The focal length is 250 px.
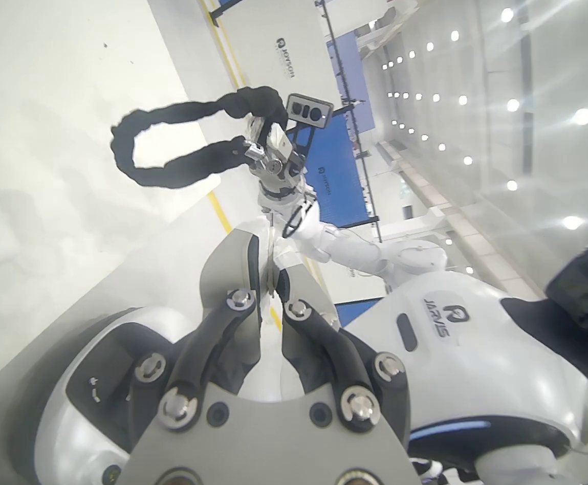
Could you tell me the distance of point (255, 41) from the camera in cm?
263.0

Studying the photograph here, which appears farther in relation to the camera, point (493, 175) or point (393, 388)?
point (493, 175)

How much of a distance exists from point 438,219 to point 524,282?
6.077 ft

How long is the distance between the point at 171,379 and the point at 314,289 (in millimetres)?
61

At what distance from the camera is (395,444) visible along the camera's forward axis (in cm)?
5.5

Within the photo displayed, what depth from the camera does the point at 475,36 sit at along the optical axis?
4416 mm

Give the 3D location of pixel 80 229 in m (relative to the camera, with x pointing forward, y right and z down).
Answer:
(0.364, -0.351, -0.022)

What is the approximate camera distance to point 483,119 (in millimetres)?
4819

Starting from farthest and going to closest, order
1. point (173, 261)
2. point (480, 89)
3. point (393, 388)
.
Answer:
1. point (480, 89)
2. point (173, 261)
3. point (393, 388)

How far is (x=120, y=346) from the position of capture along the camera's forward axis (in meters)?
0.72

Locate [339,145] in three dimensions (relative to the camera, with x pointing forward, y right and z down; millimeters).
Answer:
(3062, 553, -1200)

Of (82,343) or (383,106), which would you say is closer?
(82,343)

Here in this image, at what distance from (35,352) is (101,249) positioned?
64.6cm

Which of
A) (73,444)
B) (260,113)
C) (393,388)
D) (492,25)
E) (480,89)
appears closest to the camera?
(393,388)

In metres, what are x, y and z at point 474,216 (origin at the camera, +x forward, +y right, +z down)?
(5.613, 4.009, -0.583)

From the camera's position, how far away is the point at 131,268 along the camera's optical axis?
3.515ft

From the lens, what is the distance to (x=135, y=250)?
0.46 metres

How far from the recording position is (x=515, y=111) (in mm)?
4175

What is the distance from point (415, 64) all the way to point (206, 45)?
593.1cm

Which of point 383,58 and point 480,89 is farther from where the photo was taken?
point 383,58

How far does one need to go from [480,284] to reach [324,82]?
9.666 ft

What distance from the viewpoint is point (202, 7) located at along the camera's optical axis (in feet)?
7.95

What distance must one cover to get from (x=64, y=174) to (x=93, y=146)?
0.292 ft
